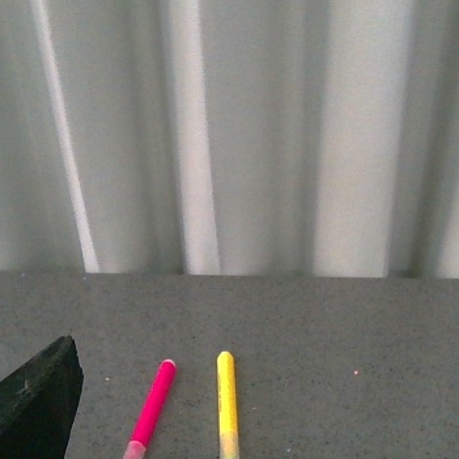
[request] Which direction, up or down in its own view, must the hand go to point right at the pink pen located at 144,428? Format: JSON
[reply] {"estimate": "down"}
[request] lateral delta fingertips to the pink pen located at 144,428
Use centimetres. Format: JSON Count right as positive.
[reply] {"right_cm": -9.1}
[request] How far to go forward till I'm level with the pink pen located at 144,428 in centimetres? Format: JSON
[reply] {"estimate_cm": 22.2}
